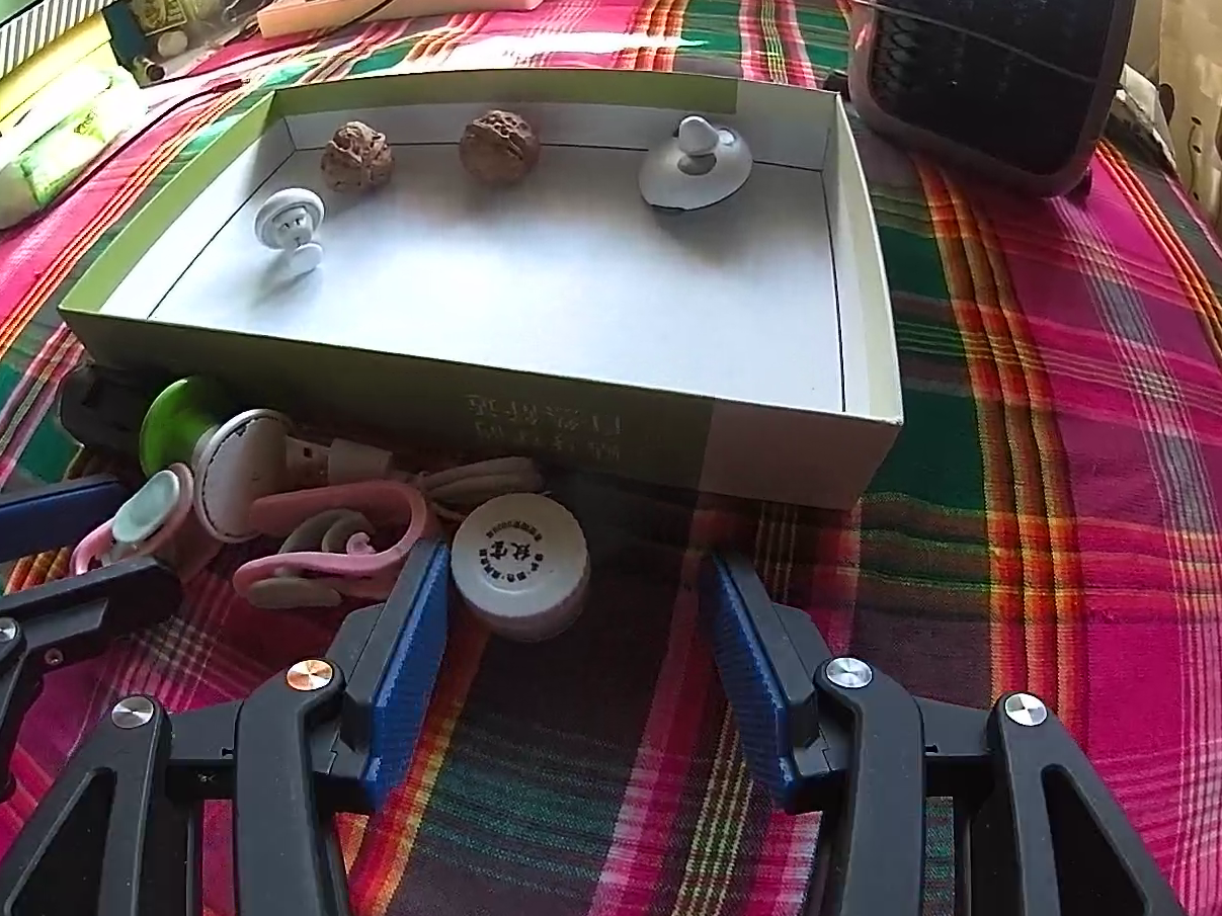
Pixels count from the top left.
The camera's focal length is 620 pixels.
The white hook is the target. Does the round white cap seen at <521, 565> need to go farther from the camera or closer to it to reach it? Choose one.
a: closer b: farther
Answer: b: farther
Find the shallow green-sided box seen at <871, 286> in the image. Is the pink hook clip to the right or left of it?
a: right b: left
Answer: b: left
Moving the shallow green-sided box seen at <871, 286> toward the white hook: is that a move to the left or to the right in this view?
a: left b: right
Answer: a: left
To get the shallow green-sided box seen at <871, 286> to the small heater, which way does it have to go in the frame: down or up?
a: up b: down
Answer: a: up
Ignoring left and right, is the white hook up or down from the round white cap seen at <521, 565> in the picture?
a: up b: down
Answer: a: up
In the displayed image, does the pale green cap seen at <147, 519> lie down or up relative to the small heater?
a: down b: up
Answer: a: down
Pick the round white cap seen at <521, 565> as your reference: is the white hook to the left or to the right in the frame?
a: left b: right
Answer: a: left
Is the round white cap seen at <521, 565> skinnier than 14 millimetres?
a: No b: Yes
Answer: a: No
